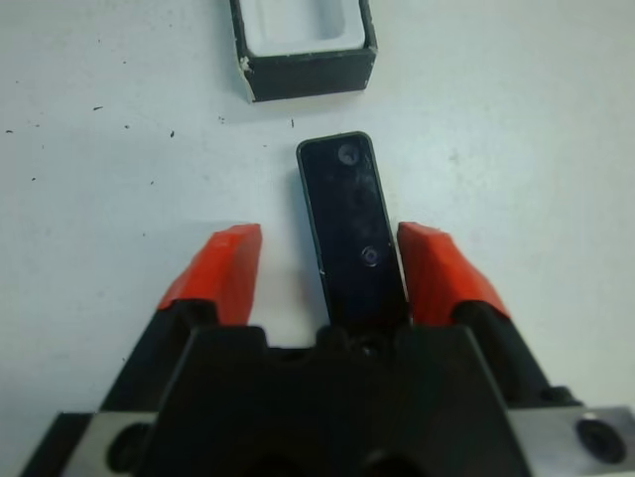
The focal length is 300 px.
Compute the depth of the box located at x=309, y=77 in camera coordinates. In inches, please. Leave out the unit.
4.2
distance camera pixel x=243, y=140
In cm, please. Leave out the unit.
11.6
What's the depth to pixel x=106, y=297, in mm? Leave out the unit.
106
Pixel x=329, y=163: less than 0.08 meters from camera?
no
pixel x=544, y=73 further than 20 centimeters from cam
no
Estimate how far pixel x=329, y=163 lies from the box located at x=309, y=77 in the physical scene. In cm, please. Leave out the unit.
3.3
